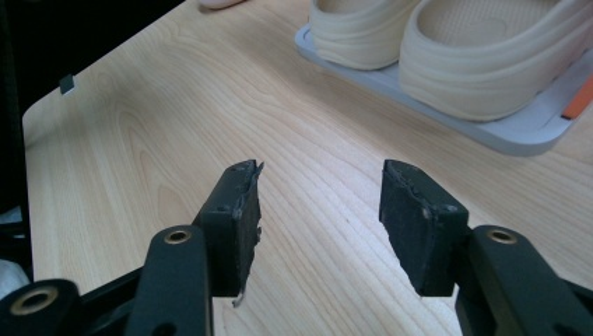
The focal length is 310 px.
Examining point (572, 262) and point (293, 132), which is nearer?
point (572, 262)

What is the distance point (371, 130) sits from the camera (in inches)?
9.12

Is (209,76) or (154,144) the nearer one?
(154,144)

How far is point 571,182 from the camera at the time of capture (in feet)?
0.556

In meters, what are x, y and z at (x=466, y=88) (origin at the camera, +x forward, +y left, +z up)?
(0.173, -0.098, 0.045)

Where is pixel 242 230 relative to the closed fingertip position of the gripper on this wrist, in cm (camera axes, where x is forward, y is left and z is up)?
(-3.7, 2.2, -0.9)

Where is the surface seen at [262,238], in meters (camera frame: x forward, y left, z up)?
(0.209, 0.023, -0.049)

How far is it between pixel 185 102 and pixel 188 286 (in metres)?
0.302

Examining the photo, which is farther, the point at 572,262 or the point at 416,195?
the point at 572,262

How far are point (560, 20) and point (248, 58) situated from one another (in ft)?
0.873

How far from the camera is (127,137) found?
0.323m

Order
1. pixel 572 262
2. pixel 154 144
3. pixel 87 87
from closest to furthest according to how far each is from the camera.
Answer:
pixel 572 262
pixel 154 144
pixel 87 87

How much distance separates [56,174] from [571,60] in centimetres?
45.5

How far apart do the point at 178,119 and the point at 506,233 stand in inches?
11.99

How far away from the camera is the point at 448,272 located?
0.242 ft

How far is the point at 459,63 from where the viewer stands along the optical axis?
16.7 cm

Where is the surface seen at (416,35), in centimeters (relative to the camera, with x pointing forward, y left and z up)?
(18.0, -7.2, 7.8)

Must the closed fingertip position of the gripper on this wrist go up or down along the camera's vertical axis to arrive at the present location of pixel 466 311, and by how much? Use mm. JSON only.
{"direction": "down", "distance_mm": 25}

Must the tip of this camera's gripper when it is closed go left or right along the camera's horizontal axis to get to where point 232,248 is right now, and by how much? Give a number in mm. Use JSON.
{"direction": "left", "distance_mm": 24}

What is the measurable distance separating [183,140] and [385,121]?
186 mm

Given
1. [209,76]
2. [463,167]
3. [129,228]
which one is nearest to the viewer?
[463,167]

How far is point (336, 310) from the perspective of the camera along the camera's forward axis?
170 mm

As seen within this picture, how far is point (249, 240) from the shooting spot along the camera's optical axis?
82 millimetres

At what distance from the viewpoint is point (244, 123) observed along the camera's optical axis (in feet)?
0.916

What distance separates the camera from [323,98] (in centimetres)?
26.6

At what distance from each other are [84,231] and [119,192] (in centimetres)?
4.3

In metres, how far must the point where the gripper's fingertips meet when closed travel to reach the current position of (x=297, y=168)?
0.121
